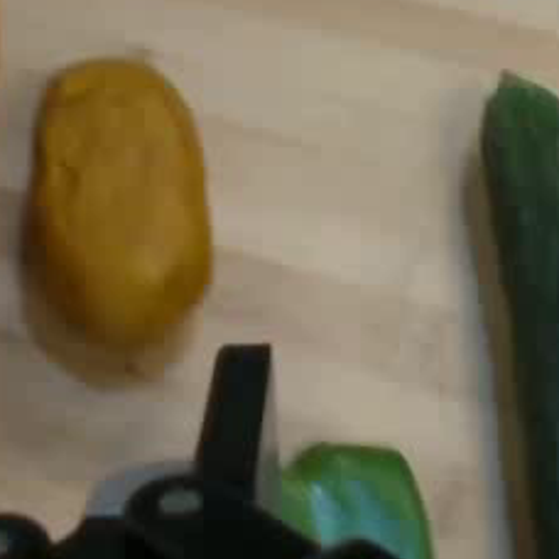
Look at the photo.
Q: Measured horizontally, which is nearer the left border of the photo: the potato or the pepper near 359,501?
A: the potato
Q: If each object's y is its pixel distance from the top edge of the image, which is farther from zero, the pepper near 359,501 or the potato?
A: the pepper
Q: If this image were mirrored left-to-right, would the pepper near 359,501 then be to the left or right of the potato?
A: left
